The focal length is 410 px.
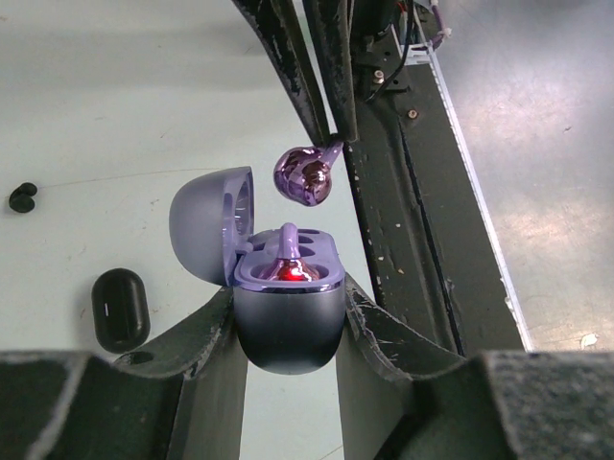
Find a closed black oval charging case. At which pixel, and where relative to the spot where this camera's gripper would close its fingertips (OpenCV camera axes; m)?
[121, 308], offset (-0.137, 0.040, 0.162)

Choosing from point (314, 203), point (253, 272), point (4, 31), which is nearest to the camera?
point (253, 272)

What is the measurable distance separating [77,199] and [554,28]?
1.953 feet

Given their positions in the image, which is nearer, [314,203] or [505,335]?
[314,203]

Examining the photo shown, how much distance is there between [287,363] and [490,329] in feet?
1.061

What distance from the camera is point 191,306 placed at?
1.118ft

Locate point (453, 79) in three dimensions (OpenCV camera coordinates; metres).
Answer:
(0.167, -0.173, 0.474)

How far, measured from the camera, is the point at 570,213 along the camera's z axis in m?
0.427

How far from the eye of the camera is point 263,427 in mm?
55

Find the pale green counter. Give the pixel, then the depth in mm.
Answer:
(33,96), 390 mm

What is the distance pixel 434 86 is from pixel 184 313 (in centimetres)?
35.6

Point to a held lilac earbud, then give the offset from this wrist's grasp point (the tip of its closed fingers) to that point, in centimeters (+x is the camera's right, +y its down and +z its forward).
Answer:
[308, 176], offset (0.5, -3.5, -2.7)

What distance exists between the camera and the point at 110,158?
14.90 inches

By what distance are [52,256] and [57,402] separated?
36.4 cm

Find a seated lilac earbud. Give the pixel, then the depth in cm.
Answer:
[287,256], 9.6 cm

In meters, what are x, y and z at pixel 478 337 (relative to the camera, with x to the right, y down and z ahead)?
(0.150, 0.094, 0.363)

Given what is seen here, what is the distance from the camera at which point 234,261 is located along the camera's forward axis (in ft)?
0.321

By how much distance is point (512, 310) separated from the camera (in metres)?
0.378

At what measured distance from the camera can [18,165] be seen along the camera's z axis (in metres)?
0.363

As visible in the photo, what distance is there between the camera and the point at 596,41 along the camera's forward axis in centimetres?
53.3
